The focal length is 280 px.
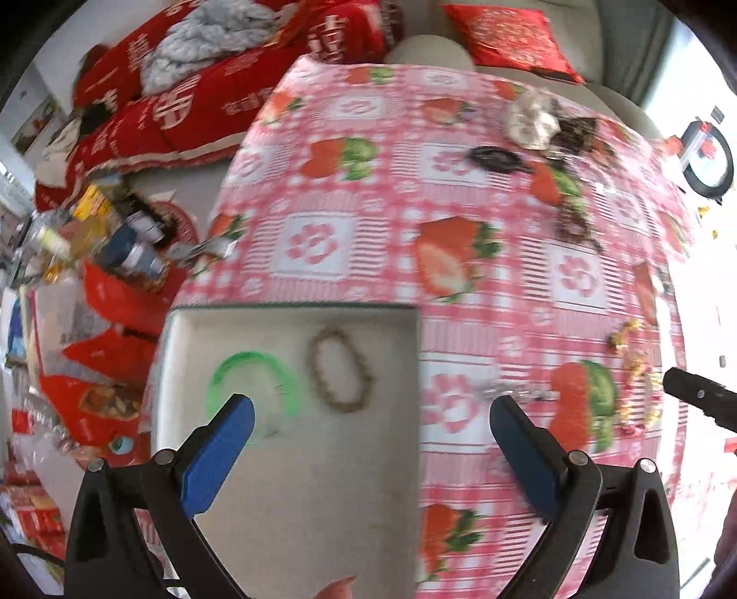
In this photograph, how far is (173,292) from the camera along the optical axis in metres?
0.473

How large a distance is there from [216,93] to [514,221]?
3.715 ft

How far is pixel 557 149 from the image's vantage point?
0.268 meters

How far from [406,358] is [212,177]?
49.98 inches

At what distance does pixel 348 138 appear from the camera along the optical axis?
29.8cm

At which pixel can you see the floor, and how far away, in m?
[201,183], 1.011 m

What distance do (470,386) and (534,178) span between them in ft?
0.811

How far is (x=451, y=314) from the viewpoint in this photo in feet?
0.715

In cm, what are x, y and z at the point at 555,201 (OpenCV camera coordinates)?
(20.4, -12.6, 24.9)

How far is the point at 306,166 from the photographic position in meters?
0.286

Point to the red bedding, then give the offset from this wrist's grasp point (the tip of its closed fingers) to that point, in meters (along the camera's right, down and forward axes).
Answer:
(193,106), offset (-0.709, -0.865, 0.601)

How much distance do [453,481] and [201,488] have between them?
0.174 m

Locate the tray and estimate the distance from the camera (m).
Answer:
(295,507), 0.172 m

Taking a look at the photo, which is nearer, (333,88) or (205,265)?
(205,265)

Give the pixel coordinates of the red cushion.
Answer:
(511, 36)

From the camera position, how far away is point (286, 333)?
216 millimetres

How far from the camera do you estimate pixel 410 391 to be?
7.75 inches

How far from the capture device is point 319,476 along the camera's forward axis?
0.593 feet

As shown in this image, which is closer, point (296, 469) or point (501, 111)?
point (296, 469)

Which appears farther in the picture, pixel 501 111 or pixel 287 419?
pixel 501 111

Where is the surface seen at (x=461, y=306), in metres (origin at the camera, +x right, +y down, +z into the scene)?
(0.072, -0.007, 0.219)
